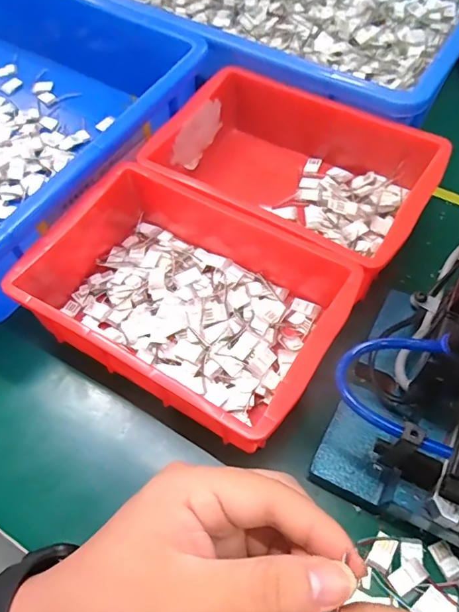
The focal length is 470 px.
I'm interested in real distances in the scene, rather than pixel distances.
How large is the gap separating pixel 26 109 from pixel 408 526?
0.469 meters

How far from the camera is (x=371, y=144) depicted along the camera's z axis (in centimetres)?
39.7

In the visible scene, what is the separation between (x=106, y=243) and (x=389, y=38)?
1.099 feet

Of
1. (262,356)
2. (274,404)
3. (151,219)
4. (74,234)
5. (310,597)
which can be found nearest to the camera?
(310,597)

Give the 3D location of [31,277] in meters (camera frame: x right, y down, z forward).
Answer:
(-0.144, -0.020, 0.345)

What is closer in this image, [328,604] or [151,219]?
[328,604]

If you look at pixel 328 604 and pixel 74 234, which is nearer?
pixel 328 604

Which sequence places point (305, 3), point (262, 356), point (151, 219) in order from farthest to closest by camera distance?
point (305, 3)
point (151, 219)
point (262, 356)

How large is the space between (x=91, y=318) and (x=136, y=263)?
0.055m

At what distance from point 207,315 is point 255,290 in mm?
44

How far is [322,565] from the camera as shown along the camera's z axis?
169 millimetres

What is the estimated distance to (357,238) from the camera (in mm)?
368

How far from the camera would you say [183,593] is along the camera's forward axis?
161 mm

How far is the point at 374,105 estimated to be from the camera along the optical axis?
1.243 feet

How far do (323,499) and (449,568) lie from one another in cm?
7.7

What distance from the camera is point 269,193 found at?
443 mm

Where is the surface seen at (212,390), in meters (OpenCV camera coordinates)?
(-0.011, 0.056, 0.304)

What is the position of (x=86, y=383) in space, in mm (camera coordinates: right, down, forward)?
(-101, 56, 329)

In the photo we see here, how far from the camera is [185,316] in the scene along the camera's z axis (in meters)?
0.328

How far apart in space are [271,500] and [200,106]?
11.97 inches

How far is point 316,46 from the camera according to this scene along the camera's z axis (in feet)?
1.559

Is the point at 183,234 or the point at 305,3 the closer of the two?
the point at 183,234

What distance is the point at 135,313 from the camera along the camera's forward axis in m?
0.340
